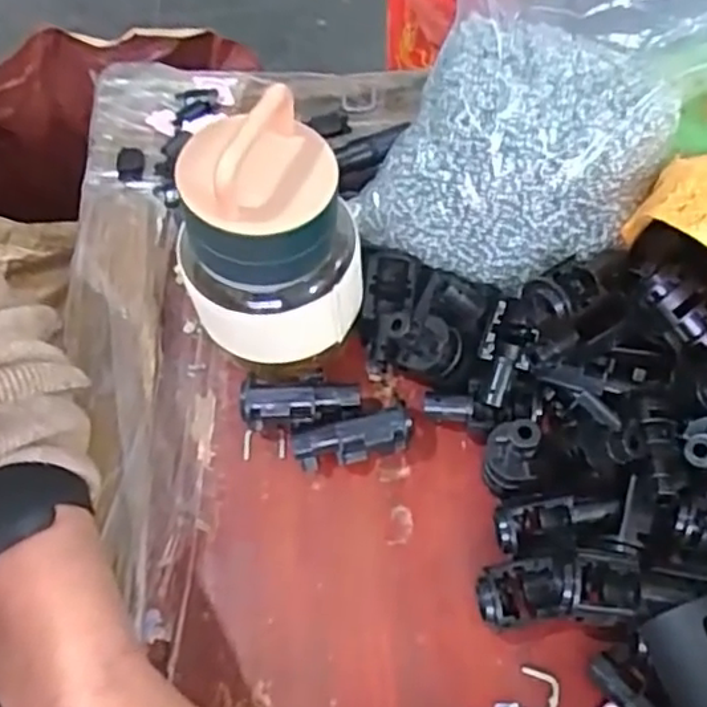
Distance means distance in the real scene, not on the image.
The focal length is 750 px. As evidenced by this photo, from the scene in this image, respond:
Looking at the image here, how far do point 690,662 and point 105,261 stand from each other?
0.324 meters

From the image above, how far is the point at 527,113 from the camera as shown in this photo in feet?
1.020

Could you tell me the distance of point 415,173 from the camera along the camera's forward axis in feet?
1.131

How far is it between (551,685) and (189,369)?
8.63 inches

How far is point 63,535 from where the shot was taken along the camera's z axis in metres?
0.278

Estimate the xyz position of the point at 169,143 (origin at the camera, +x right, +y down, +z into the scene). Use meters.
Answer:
(-0.099, -0.115, 0.421)

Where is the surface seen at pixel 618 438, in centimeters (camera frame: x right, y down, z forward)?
(10.8, 3.4, 29.7)

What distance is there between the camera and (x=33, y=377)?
297 millimetres

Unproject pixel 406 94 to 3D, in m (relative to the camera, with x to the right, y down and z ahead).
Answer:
(0.031, -0.147, 0.421)

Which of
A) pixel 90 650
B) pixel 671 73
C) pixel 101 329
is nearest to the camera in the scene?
pixel 90 650

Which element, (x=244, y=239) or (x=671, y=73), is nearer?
(x=244, y=239)

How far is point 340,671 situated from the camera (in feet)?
1.022

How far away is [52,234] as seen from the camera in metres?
0.629

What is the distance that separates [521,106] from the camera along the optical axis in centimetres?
31.2

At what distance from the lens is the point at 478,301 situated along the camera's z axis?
0.351 metres

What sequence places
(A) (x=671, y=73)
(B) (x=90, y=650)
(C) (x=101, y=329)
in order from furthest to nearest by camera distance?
1. (C) (x=101, y=329)
2. (A) (x=671, y=73)
3. (B) (x=90, y=650)

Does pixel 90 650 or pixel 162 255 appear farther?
pixel 162 255

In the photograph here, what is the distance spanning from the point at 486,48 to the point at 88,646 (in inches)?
11.55

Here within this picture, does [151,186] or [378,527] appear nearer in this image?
[378,527]

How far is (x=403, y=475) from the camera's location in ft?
1.147

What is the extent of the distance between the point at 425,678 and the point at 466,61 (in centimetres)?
26.9

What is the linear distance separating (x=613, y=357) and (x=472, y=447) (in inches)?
3.10

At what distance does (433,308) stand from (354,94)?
0.145 meters
